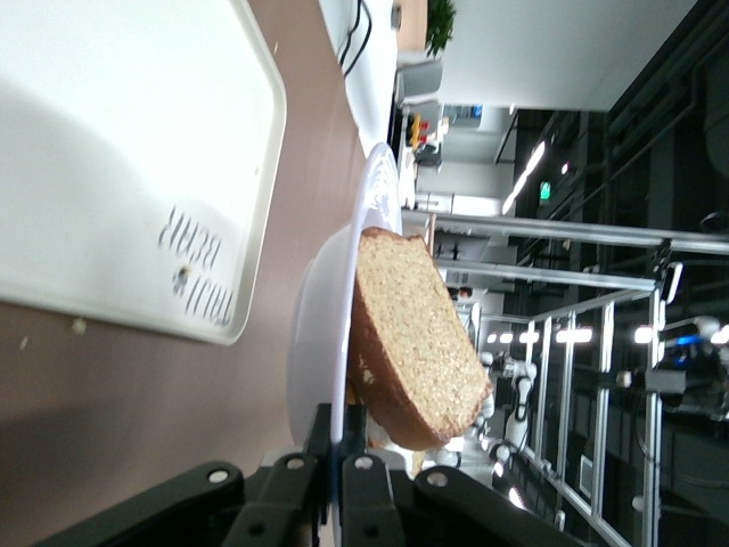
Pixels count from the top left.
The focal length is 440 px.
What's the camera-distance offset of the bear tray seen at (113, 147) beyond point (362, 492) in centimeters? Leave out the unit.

13.5

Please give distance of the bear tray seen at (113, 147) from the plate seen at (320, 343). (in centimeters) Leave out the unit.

18.3

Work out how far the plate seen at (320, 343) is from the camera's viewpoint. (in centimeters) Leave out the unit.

14.9

